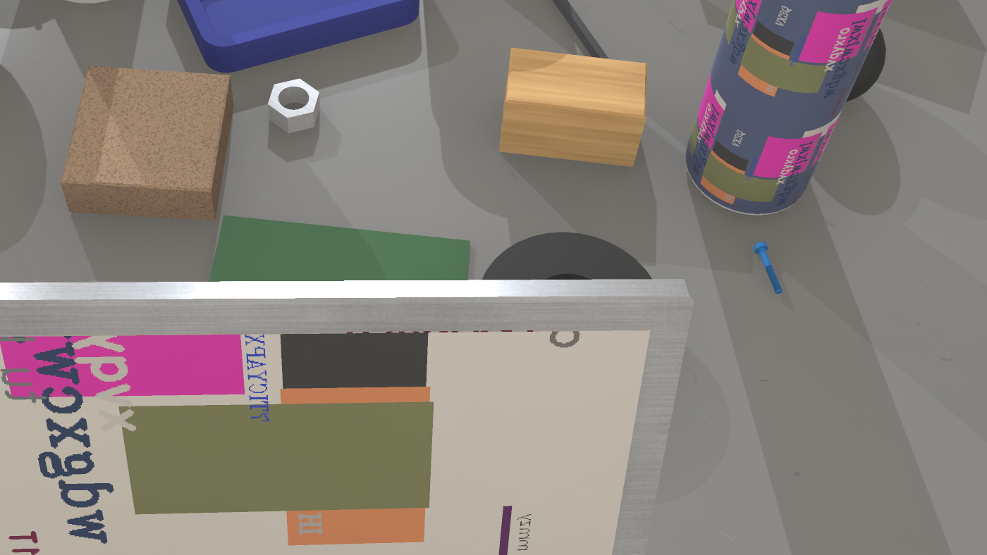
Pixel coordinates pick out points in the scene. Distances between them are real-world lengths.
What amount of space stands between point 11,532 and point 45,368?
56 mm

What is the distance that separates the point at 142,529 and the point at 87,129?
243 mm

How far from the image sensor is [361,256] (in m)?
0.53

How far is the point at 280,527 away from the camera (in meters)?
0.34

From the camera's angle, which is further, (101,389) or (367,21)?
(367,21)

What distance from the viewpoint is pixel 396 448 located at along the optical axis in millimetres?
324

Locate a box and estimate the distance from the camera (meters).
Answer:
(149, 144), 0.530 meters

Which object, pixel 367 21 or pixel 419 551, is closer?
pixel 419 551

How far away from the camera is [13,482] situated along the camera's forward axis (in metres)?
0.32

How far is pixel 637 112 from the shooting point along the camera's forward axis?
1.783 feet

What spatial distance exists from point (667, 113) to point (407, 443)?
0.30 metres

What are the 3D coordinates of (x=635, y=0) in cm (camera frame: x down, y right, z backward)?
(-12.9, 6.6, -62.6)

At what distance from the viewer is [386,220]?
1.787 feet

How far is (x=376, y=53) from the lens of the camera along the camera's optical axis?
59.4 centimetres

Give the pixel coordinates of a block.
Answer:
[574, 107]

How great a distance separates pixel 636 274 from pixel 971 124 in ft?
0.62

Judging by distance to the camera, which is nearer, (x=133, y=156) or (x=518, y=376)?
(x=518, y=376)

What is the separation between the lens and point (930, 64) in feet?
2.03

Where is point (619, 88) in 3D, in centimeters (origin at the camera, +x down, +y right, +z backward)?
(-7.7, 5.1, -55.0)
